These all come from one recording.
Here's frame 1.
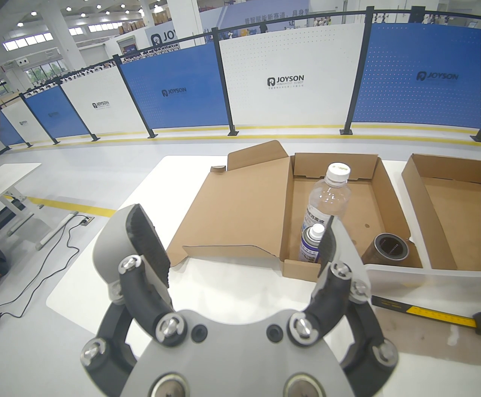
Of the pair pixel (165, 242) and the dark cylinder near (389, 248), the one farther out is pixel (165, 242).
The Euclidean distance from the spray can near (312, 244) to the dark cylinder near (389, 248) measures 0.14 m.
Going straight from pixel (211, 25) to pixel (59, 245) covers 2.95 m.
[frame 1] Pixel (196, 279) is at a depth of 0.37 m.
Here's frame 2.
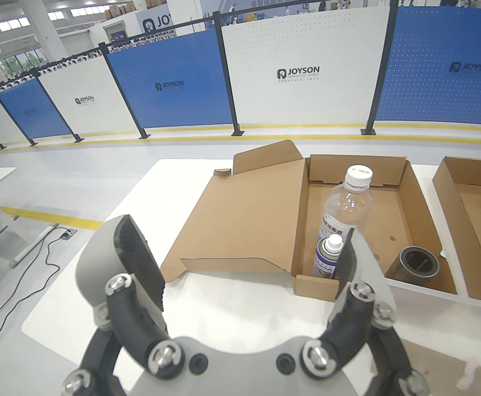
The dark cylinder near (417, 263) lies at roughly 0.28 m from the camera.
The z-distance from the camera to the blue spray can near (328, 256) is 0.27 m.
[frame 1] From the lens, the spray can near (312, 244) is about 0.28 m away.
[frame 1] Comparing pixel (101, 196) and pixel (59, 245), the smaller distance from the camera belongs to pixel (59, 245).
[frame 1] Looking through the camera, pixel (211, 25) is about 2.10 m away.
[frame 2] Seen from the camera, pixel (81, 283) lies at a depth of 0.08 m.
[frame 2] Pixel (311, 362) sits 0.05 m from the camera.
